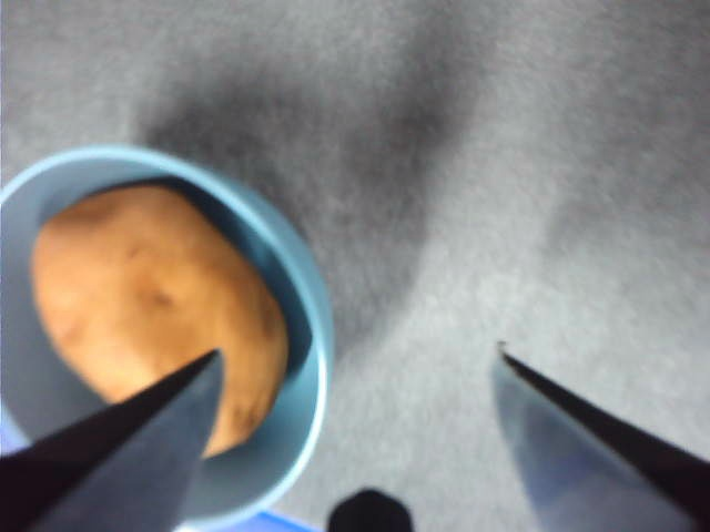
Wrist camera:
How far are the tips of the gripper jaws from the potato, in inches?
About 3 inches
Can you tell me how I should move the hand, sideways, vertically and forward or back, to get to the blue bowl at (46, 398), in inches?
4 inches left, 1 inch down, 1 inch forward
